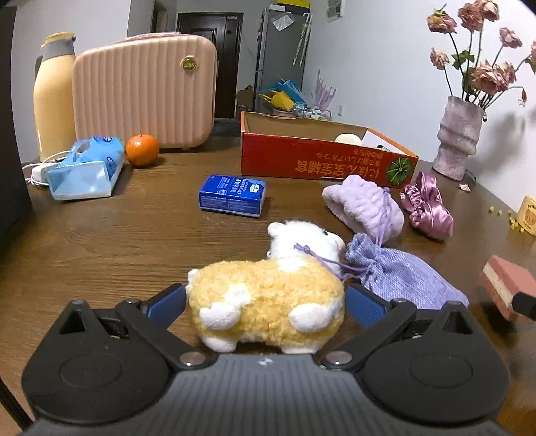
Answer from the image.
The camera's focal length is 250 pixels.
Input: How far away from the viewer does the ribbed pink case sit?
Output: 380mm.
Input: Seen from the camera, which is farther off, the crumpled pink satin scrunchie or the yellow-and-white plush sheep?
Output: The crumpled pink satin scrunchie.
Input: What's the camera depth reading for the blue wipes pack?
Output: 269mm.
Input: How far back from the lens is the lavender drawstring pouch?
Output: 179mm.
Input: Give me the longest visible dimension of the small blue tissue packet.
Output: 77mm.
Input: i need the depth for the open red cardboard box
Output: 383mm.
